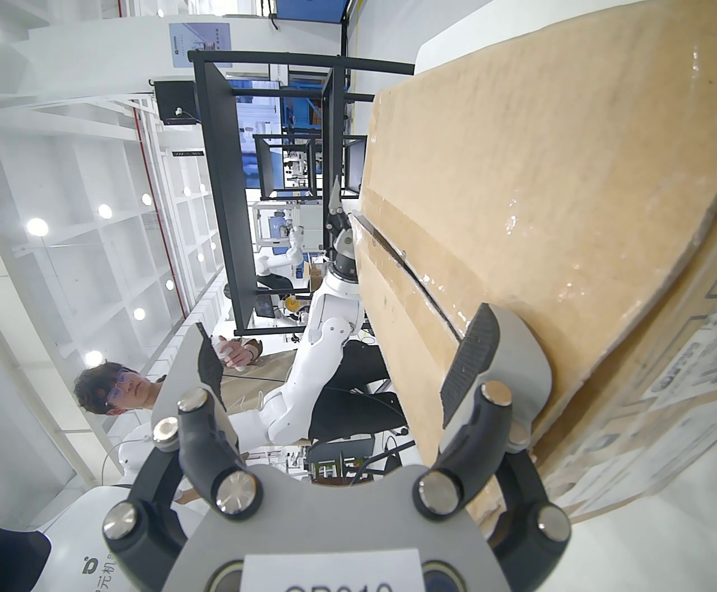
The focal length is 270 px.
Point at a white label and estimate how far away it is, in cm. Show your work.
Pixel: (377, 570)
Opposite edges: (243, 570), (421, 570)
Size in pixels = 421 − 243 = 178 px
Actual size ≈ 3.1 cm
Distance = focal length × actual size / size in pixels = 270 × 3.1 / 178 = 4.7 cm
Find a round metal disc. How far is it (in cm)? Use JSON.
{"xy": [120, 518], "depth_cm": 5.8}
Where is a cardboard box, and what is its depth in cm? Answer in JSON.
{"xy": [563, 202], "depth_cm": 7.4}
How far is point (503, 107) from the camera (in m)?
0.095
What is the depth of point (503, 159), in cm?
9.7
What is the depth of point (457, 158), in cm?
12.6
